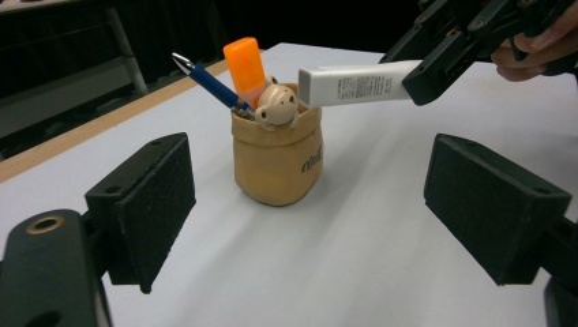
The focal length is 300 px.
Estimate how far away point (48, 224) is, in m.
0.064
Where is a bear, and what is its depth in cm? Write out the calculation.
Position in the image: (276, 106)
Edges: (276, 81), (276, 126)
Size in the image = 126 − 81 = 45 px
True size ≈ 3.1 cm
Depth = focal length × true size ÷ size in the image = 300 × 3.1 ÷ 45 = 20.7 cm
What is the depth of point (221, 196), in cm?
27.0
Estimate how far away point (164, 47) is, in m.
2.277
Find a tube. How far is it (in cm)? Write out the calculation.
Position in the image: (357, 83)
Edges: (298, 88), (403, 81)
Size in the image = √((403 − 298)² + (88 − 81)²) = 105 px
True size ≈ 6.4 cm
Depth = focal length × true size ÷ size in the image = 300 × 6.4 ÷ 105 = 18.3 cm
